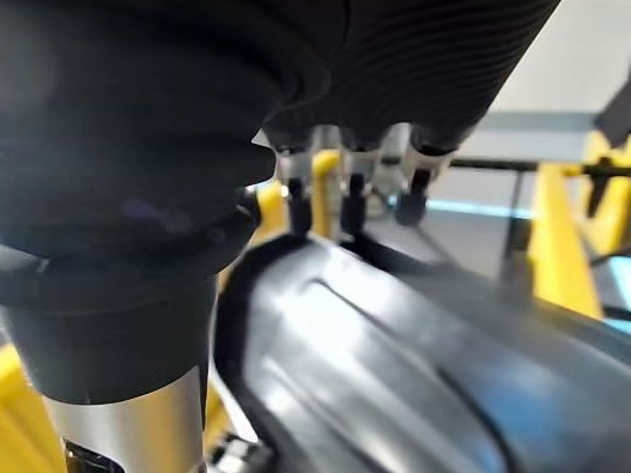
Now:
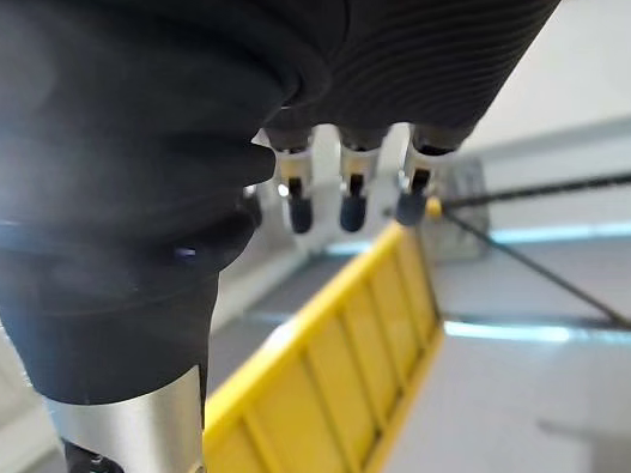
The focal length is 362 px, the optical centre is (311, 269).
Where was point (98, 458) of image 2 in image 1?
on the gripper
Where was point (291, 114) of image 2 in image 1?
on the gripper
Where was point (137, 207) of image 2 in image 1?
on the gripper
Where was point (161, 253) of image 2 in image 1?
on the gripper
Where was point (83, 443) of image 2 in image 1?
on the gripper
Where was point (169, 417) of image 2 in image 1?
on the gripper
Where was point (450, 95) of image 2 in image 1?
on the gripper
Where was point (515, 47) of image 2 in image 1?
on the gripper
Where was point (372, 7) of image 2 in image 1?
on the gripper
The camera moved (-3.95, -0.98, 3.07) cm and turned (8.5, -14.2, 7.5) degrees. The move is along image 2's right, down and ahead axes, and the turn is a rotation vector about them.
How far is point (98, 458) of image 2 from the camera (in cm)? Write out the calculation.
Match in image 1: it moves with the camera, so can't triangulate
Depth ≈ 7.8 cm
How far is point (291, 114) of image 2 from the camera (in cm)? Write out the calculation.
Match in image 1: it moves with the camera, so can't triangulate
Depth ≈ 8.7 cm
